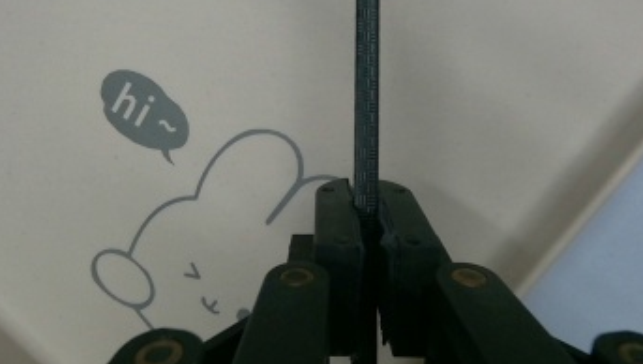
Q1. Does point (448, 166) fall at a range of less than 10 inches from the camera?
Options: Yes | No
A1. Yes

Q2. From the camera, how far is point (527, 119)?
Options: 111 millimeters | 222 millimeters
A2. 111 millimeters

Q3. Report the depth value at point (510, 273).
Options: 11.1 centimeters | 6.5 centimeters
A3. 11.1 centimeters

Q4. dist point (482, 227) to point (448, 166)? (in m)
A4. 0.019 meters

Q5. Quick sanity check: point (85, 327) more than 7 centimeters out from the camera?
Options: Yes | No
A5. Yes

